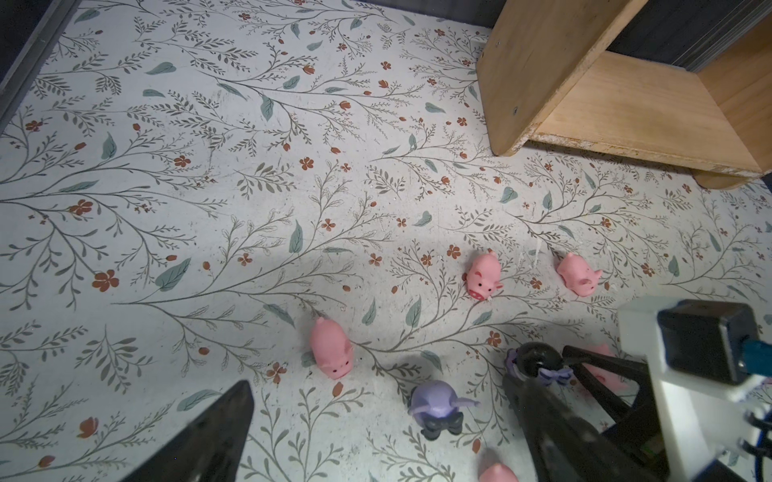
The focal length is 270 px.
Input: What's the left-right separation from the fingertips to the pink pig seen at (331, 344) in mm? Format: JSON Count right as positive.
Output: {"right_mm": -44}
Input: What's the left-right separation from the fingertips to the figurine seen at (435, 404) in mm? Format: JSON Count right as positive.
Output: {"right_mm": 38}
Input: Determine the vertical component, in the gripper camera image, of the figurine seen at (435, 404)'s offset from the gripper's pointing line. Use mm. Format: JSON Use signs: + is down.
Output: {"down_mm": 104}
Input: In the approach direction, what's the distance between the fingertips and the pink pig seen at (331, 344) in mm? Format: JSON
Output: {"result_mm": 105}
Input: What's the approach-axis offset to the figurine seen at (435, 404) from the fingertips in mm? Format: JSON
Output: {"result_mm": 68}
